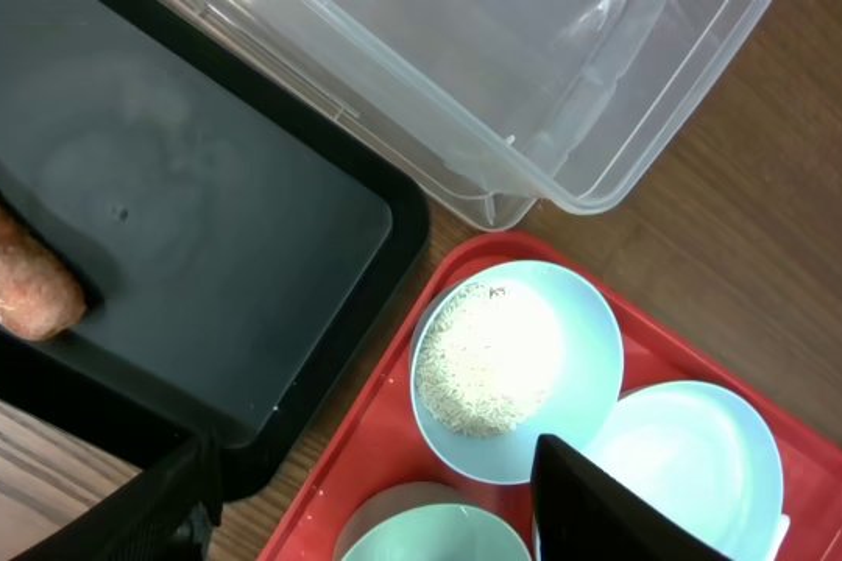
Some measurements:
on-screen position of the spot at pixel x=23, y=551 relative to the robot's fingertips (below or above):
below
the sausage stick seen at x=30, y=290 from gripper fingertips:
20 cm
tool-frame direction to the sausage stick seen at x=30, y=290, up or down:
down
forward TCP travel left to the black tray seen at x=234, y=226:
18 cm
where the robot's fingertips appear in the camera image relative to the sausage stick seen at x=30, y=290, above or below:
below
